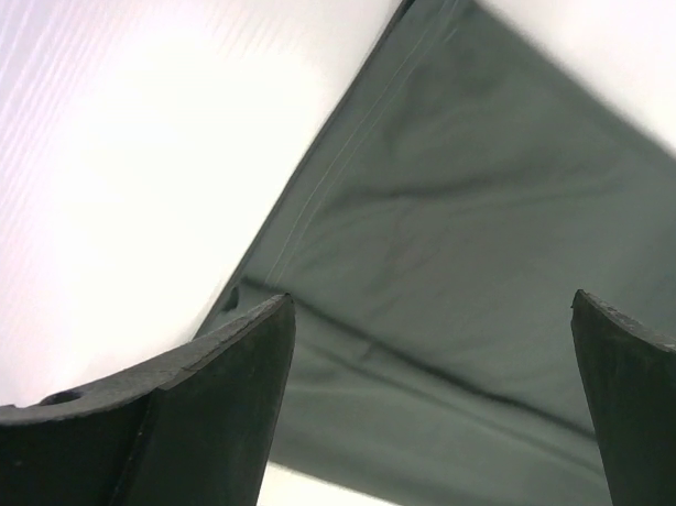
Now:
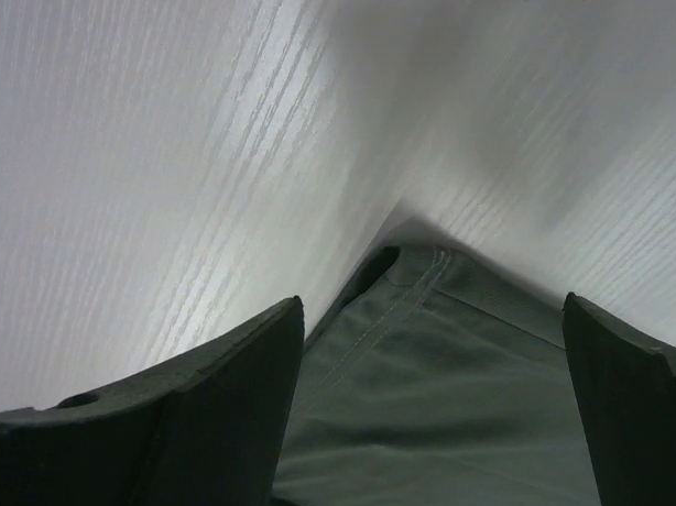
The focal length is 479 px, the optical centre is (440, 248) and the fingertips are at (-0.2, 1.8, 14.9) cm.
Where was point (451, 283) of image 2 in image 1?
[462, 19]
